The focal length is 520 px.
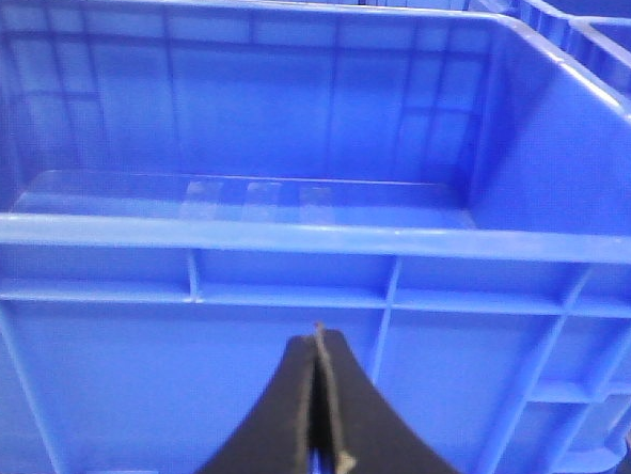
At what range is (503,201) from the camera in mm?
417

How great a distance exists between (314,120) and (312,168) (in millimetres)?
50

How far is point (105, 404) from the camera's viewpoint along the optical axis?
223mm

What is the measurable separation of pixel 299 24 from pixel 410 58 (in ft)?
0.323

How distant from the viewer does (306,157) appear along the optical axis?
1.638 feet

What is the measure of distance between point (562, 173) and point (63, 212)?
386mm

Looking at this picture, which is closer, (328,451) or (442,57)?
(328,451)

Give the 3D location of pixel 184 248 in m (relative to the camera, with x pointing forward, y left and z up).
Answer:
(0.171, 0.043, -0.004)

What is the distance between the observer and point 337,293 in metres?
0.189

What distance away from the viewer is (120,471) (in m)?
0.254

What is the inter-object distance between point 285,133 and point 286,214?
0.076m

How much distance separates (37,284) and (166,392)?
71 mm

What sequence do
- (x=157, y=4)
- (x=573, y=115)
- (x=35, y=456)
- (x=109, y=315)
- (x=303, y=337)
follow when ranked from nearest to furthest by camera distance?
(x=303, y=337) → (x=109, y=315) → (x=35, y=456) → (x=573, y=115) → (x=157, y=4)

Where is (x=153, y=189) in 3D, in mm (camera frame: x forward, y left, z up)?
(483, 150, 44)

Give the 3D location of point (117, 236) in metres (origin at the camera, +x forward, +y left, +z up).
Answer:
(0.167, 0.063, 0.000)

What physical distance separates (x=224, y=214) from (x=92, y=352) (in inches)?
10.48

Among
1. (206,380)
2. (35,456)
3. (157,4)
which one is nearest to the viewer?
(206,380)

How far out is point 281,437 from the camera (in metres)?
0.075

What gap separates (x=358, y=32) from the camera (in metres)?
0.433

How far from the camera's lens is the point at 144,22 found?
0.421 metres

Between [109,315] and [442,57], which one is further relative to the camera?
[442,57]

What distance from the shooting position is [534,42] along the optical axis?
38.3 centimetres
